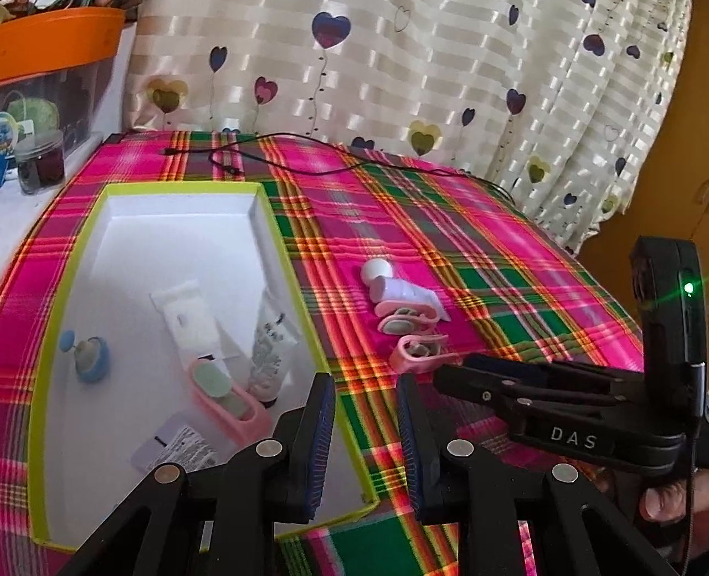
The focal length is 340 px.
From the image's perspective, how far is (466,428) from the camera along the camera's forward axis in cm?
19.9

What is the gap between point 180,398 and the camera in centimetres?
16.0

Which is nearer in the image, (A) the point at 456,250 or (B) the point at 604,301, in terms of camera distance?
(A) the point at 456,250

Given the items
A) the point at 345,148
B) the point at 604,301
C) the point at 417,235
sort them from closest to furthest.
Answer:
the point at 417,235 → the point at 604,301 → the point at 345,148

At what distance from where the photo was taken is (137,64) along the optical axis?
1.131 ft

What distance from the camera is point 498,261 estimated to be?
398mm

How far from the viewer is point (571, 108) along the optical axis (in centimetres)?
68.3

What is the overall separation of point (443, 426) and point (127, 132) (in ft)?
1.986

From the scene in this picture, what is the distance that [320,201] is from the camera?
38.2cm

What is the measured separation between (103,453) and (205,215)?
228 millimetres

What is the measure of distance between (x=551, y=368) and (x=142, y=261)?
0.997 feet

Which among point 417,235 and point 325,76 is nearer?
point 417,235

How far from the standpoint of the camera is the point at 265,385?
0.507ft

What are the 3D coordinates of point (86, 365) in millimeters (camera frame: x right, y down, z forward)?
(-144, 40, 139)

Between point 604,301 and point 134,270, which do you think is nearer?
point 134,270

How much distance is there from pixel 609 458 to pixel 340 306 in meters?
0.203

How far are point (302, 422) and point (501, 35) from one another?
77.7 cm

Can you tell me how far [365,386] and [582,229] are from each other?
1081mm

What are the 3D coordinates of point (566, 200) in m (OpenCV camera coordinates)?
(0.656, -0.276, 0.894)

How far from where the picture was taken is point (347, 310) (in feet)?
0.839

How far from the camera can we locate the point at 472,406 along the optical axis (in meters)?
0.215

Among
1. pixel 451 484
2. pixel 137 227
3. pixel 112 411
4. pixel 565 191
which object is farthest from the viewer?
pixel 565 191

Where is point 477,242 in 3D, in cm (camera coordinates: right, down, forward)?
(16.0, -6.0, 42.3)
